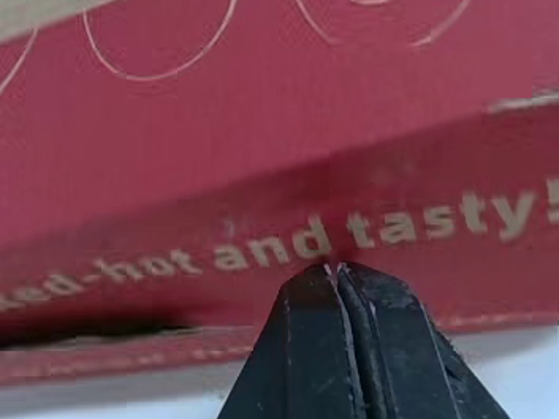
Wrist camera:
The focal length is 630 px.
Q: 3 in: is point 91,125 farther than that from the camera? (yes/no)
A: yes
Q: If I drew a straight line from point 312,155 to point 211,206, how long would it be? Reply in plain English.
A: I'd say 0.7 in.
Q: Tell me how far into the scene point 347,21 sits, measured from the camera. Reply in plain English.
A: I'd say 3.7 in.
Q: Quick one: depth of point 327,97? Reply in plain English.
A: I'd estimate 3.4 in.
